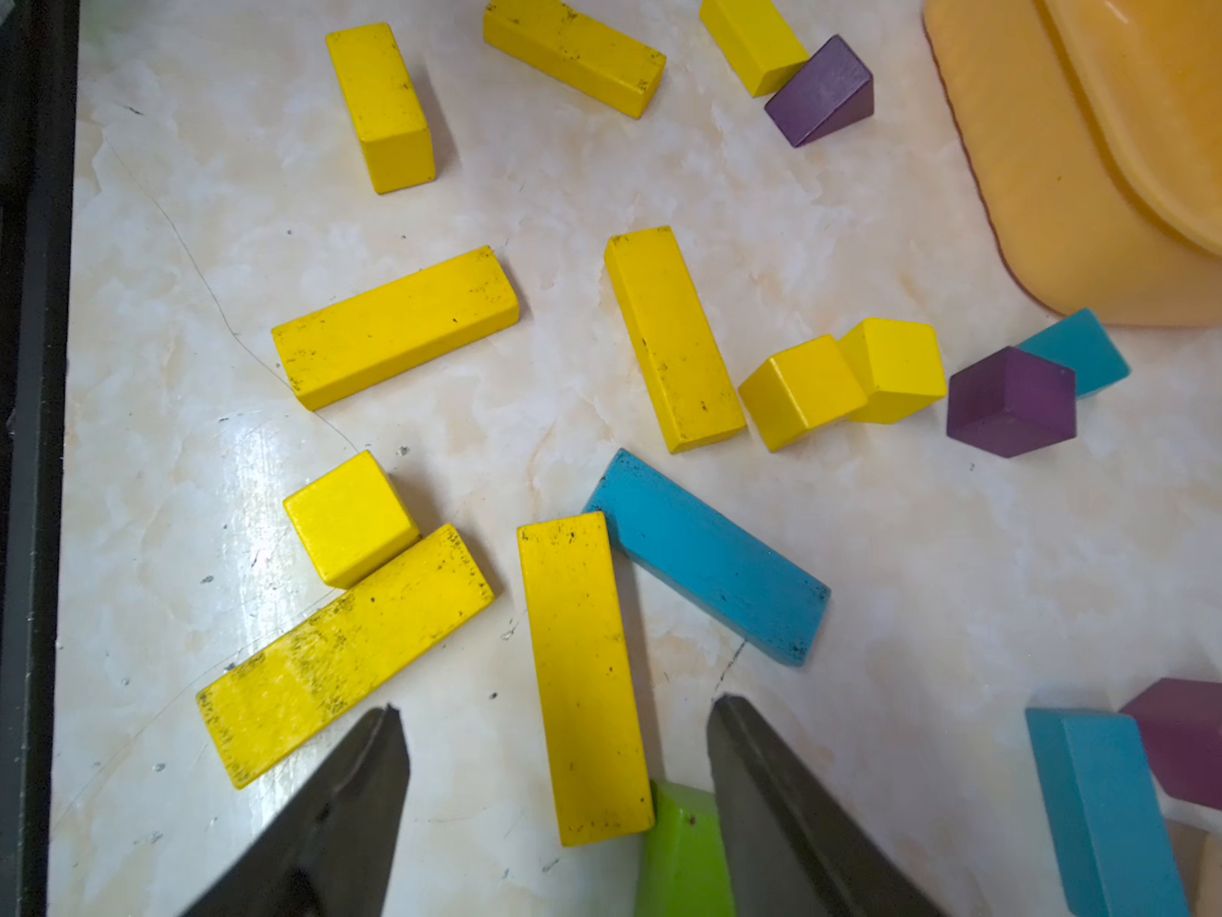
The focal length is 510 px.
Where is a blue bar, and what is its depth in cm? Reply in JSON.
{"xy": [709, 556], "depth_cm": 18.5}
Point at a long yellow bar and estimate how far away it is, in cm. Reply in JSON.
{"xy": [577, 634], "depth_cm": 16.4}
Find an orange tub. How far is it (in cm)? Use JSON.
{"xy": [1081, 238], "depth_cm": 21.8}
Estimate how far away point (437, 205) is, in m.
0.235
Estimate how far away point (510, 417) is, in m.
0.209
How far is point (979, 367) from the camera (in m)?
0.219
